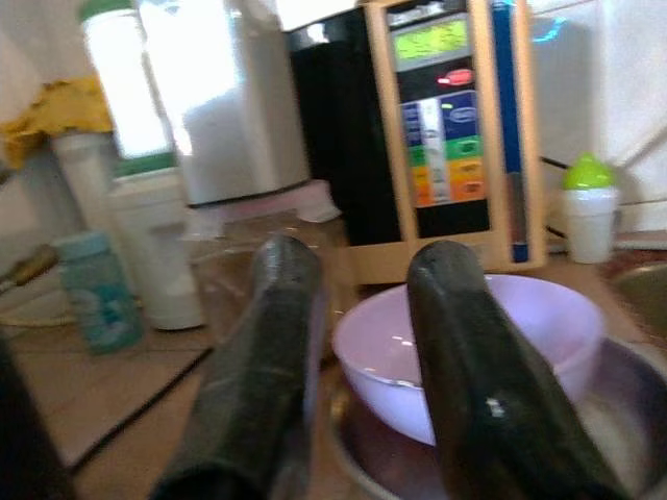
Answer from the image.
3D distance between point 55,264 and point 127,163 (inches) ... 5.9
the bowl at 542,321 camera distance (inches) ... 10.4
